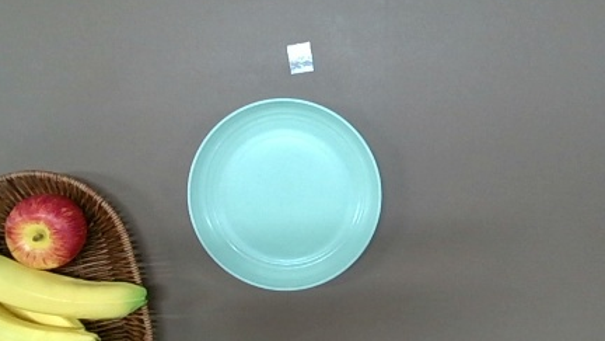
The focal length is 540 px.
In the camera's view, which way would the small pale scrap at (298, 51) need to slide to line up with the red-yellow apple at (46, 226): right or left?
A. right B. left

B

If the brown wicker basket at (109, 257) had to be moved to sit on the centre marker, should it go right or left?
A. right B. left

A

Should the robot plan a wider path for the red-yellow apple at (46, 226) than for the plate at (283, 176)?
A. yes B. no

B

